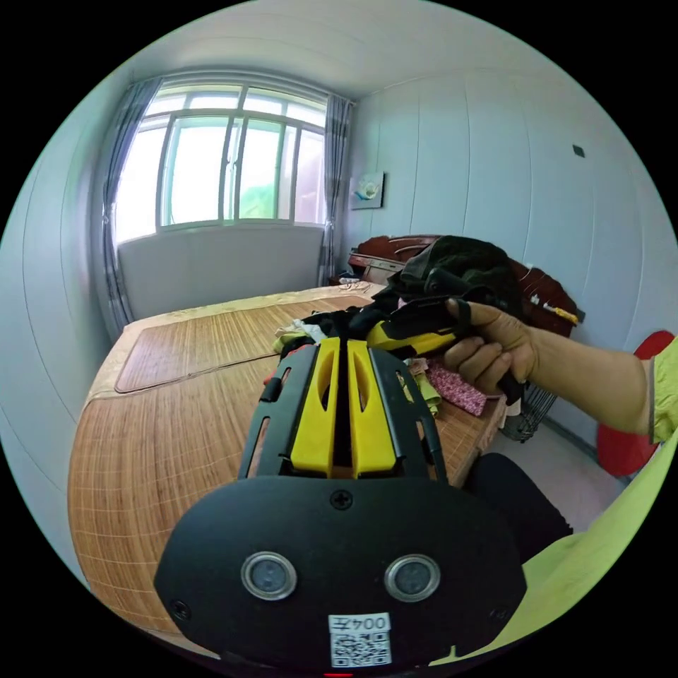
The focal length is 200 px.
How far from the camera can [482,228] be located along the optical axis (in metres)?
1.292

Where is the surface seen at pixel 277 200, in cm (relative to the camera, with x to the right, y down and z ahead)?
(-79.0, -179.5, 202.7)

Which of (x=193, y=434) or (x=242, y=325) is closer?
(x=193, y=434)

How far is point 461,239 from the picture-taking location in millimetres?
726

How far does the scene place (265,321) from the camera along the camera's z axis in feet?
3.887

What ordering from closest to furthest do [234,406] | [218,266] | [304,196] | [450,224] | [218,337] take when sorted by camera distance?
[234,406], [218,337], [450,224], [218,266], [304,196]

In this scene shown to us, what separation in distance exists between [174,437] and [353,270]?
8.134 ft

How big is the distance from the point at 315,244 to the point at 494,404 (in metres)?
2.652

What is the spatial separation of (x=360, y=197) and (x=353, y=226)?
424mm

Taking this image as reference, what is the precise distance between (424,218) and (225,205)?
2.164 meters

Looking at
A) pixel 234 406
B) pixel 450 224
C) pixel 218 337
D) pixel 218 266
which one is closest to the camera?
pixel 234 406

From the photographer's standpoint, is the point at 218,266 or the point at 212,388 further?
the point at 218,266

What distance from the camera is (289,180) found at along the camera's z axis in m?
1.986

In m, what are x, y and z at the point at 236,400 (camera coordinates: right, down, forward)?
(-0.346, 0.188, 0.596)

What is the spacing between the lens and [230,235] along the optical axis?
1794 mm

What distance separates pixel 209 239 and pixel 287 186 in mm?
1209

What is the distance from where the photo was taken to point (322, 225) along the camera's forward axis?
8.127ft

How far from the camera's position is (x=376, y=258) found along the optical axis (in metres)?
2.146

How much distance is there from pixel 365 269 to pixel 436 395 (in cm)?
198.6

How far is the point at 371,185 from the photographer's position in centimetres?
204.6

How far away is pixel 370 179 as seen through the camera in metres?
2.032

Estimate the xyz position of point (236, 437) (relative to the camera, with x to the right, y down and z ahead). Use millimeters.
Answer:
(-290, 260, 477)

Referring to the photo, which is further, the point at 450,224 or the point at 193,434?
the point at 450,224
